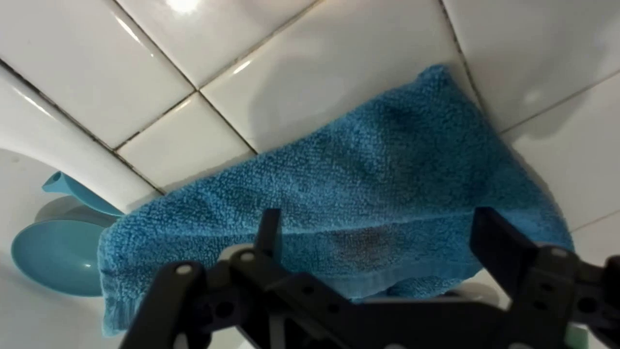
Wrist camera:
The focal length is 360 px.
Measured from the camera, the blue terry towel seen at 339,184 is 0.175 metres away.
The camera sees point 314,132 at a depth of 0.179 metres.
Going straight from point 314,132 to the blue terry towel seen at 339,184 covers 0.029 metres.
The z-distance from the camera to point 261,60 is 0.157 metres.
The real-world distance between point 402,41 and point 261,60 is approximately 0.063 metres.
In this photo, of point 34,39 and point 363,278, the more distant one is point 363,278.
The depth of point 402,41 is 0.157 metres.
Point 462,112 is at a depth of 0.166 metres.
